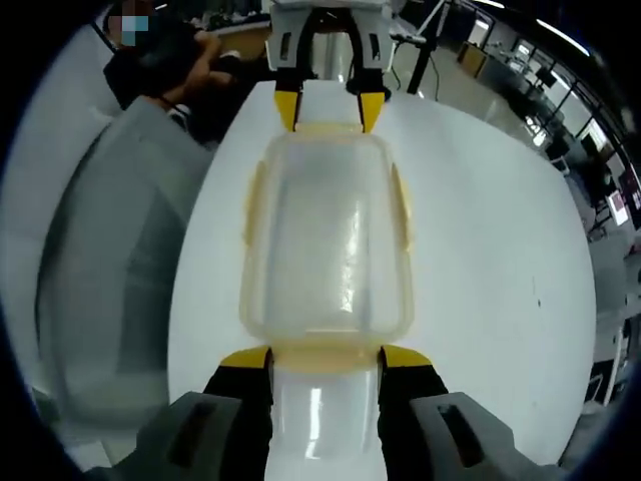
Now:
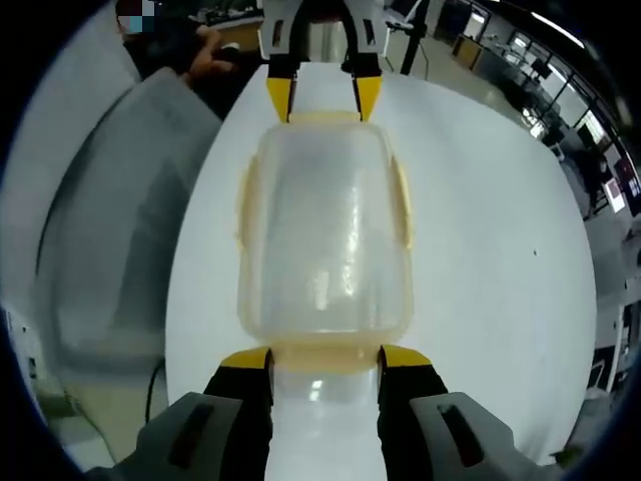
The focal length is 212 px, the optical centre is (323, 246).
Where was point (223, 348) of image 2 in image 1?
hidden
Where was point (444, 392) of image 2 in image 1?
on the gripper
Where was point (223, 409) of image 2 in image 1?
on the gripper
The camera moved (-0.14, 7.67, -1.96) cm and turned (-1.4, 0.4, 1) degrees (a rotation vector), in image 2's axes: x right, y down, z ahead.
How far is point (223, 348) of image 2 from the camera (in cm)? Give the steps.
Match in image 1: hidden, so can't triangulate
Depth ~ 19.3 cm
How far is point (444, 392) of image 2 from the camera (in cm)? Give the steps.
Match in image 1: it moves with the camera, so can't triangulate
Depth ~ 5.7 cm
